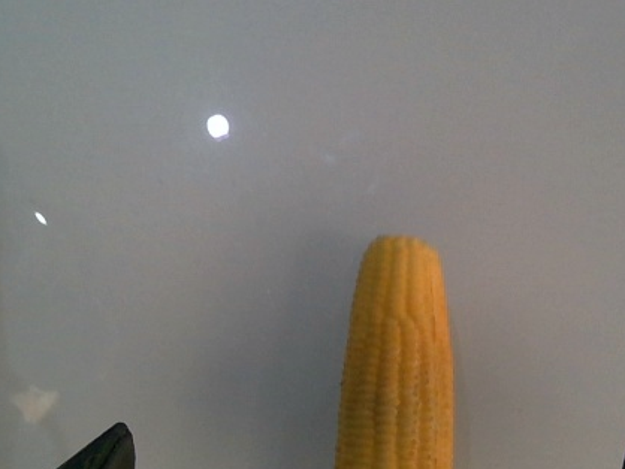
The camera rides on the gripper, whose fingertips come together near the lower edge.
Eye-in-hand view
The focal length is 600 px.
Q1. How far am I from the corn near x=396, y=421, measured at the fingertips? Reply in plain English.
A1. From the fingertips, the distance to the corn near x=396, y=421 comes to 5.4 inches.

